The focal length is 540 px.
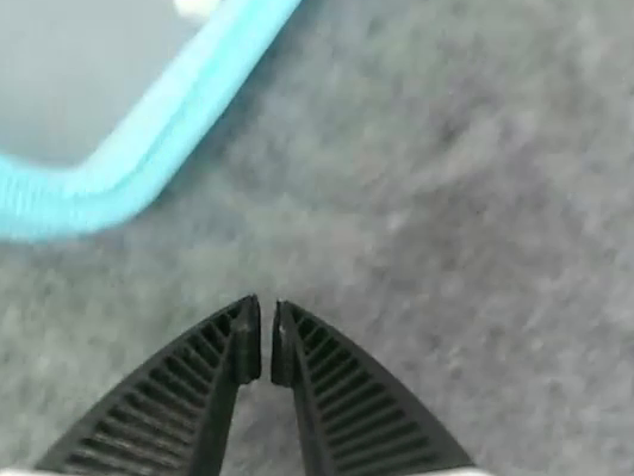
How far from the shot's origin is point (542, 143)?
0.531ft

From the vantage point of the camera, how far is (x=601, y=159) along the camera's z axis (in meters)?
0.17

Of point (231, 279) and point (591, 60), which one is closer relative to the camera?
point (231, 279)

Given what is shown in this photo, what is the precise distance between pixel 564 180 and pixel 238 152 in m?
0.10

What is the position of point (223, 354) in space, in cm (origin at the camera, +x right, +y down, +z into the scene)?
(-1.9, 2.4, 10.9)

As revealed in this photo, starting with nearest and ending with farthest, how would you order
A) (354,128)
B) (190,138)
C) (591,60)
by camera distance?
(190,138) → (354,128) → (591,60)

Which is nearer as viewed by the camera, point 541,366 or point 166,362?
point 166,362

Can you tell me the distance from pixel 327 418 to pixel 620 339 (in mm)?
113

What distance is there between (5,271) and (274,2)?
0.302 ft

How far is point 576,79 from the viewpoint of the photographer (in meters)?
0.17

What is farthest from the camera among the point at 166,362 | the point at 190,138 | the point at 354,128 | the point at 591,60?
the point at 591,60

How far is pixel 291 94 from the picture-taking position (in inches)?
5.64

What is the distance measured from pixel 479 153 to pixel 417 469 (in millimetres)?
100

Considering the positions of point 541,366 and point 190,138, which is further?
point 541,366

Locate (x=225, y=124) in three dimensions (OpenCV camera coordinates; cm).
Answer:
(-2.4, -2.9, 13.8)

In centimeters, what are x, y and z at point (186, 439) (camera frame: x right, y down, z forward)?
(-2.1, 3.3, 8.8)

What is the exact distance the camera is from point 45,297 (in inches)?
4.90

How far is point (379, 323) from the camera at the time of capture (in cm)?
14.4

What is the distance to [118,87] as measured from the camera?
132 millimetres

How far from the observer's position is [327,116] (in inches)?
5.72

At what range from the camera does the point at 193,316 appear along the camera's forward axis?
0.435 feet

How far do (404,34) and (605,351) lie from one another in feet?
0.36
